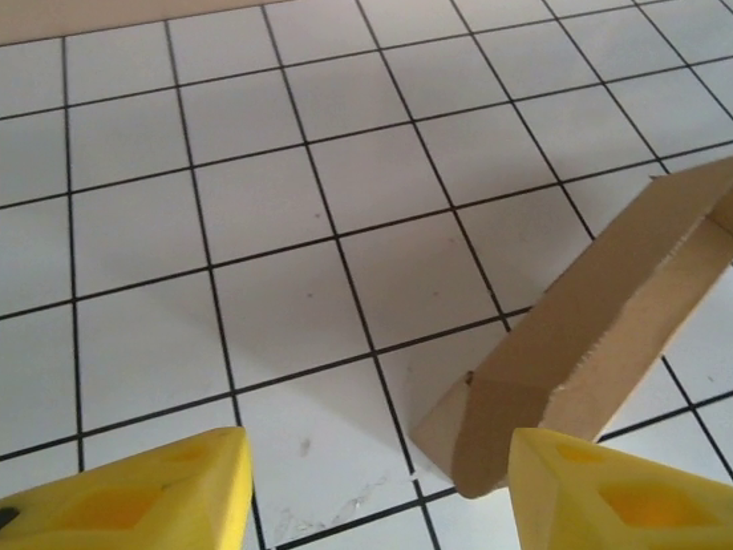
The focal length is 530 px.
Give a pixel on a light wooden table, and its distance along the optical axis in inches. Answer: can't see any light wooden table
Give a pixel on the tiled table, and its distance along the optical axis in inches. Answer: x=268, y=324, 15.0 inches
